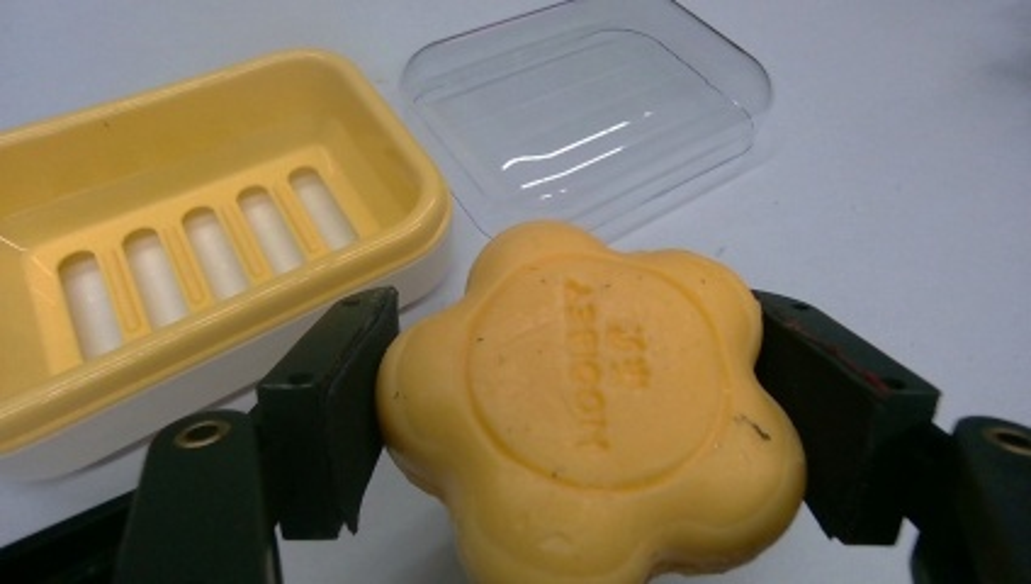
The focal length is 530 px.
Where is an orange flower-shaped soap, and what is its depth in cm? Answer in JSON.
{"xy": [582, 419], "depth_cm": 6.4}
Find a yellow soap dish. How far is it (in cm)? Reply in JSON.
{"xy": [229, 198], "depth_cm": 17.0}
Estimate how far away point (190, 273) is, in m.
0.156
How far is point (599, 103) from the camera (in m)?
0.221
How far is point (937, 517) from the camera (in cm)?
6.3
